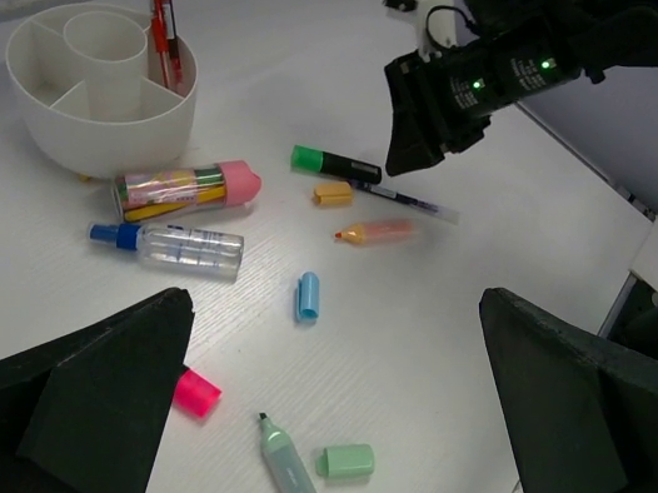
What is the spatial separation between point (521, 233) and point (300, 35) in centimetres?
39.6

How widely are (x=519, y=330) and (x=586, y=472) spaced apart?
0.125 ft

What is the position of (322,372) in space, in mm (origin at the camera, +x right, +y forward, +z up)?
(-5, 433, -111)

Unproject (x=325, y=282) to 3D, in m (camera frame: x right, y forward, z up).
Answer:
(-0.002, 0.481, -0.035)

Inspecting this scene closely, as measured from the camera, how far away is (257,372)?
1.369 feet

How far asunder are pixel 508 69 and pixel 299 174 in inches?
9.82

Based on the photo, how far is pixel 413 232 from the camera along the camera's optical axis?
0.541m

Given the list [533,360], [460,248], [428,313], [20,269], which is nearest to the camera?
[533,360]

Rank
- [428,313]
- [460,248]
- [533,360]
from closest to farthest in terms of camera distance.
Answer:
[533,360] → [428,313] → [460,248]

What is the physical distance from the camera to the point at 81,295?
408 millimetres

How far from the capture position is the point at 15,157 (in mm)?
456

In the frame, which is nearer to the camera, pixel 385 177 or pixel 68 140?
pixel 68 140

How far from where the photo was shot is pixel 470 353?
486mm

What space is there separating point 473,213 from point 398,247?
0.409 ft

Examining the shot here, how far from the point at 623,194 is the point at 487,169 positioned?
0.843 feet

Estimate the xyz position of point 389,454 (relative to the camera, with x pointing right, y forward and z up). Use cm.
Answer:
(5.2, 41.2, -17.6)

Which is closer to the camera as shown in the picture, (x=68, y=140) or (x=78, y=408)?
(x=78, y=408)

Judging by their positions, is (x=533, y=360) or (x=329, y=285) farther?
(x=329, y=285)

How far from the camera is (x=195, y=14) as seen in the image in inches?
24.77

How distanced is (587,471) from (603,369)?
18 millimetres

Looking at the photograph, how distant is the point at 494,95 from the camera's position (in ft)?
1.286

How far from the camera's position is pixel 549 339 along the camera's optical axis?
0.097 metres

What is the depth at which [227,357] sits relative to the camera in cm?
41.6
